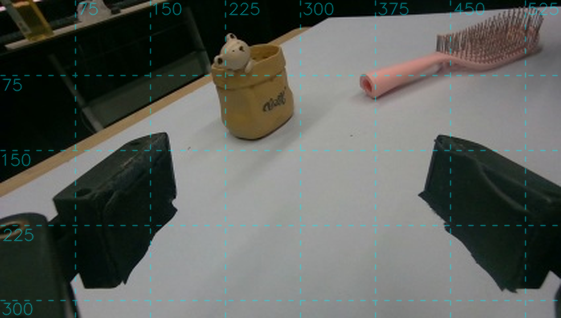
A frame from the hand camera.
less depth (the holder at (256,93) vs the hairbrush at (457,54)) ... the holder
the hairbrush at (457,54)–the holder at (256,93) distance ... 24.5cm
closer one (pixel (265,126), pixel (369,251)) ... pixel (369,251)
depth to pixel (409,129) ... 27.2cm
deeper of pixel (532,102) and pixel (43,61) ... pixel (43,61)
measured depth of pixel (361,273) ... 17.0cm
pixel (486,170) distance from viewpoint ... 7.0cm
